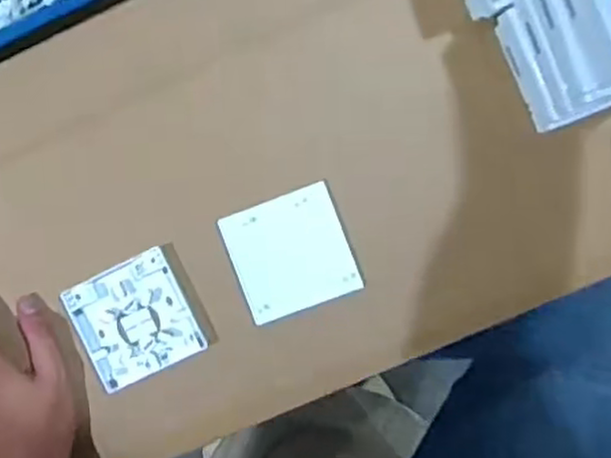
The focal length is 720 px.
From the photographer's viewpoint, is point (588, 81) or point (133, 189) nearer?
point (588, 81)

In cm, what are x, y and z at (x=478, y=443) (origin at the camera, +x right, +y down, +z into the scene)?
(13.0, 17.0, 61.3)

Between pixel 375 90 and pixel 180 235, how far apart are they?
0.20m

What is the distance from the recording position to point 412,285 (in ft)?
1.94

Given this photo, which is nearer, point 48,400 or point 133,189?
point 48,400

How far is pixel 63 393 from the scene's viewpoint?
52.0cm

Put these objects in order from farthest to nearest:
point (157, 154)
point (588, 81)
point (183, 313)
point (157, 154)
point (183, 313)
point (588, 81)

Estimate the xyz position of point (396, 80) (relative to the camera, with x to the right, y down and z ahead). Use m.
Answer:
(0.067, -0.116, 0.590)

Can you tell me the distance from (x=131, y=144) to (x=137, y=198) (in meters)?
0.05

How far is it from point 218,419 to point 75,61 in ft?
1.04

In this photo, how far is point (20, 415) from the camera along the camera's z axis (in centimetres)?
50.3

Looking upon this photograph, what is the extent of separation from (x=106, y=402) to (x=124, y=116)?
0.24 m

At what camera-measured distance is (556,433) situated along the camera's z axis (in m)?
0.59

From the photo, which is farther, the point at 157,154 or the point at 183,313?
the point at 157,154

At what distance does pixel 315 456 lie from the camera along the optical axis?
99.2 cm

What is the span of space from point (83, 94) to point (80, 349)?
0.21 meters

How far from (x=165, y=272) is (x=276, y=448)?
20.51 inches

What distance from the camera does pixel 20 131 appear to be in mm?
553

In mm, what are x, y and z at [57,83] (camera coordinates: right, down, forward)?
(-203, -120, 563)

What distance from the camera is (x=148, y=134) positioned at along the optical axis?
606mm

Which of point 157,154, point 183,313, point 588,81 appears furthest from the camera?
point 157,154

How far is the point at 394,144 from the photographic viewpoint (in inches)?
23.54

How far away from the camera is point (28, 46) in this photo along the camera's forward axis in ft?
1.74
